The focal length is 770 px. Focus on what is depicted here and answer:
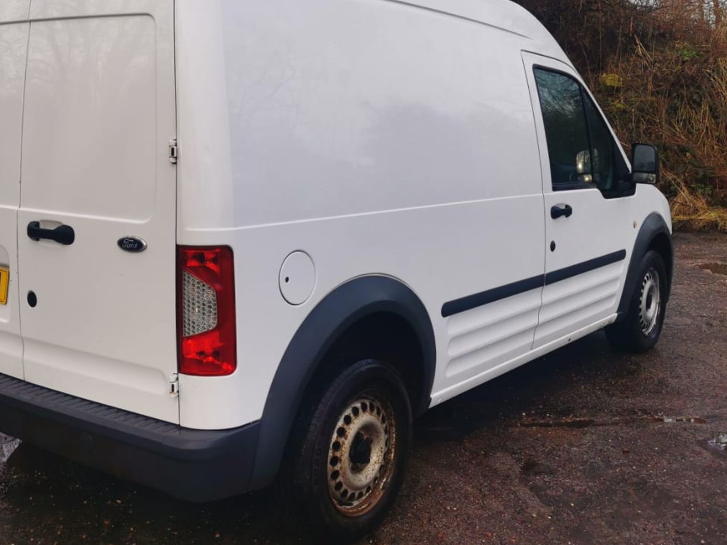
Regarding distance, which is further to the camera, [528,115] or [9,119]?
[528,115]

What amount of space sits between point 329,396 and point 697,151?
11.1m

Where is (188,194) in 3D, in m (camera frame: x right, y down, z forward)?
(-0.53, -0.24, 2.31)

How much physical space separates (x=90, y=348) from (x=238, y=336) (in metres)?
0.60

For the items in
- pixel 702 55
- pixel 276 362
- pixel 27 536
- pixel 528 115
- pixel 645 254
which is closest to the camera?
pixel 276 362

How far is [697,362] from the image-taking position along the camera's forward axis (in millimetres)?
5278

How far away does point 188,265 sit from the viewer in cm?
235

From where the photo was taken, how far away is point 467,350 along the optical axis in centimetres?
354

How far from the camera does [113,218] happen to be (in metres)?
2.50

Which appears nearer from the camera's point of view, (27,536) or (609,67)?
(27,536)

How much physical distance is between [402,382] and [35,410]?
1.39 m

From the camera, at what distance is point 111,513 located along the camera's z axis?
3.18m

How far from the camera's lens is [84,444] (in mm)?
2581

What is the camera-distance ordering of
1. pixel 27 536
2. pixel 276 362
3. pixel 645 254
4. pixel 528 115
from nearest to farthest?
pixel 276 362
pixel 27 536
pixel 528 115
pixel 645 254

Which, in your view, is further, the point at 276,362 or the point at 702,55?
the point at 702,55

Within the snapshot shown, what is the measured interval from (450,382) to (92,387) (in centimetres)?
156

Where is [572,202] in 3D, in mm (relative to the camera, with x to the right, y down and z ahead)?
(1128, -382, 4191)

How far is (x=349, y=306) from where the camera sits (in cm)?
275

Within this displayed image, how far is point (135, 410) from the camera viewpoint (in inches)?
100

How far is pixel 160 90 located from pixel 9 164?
2.67 ft

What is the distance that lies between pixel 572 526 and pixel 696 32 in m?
12.5

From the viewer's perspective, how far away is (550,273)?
4050mm

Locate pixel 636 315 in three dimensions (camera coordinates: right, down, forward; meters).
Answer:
(1.80, 0.28, 5.18)
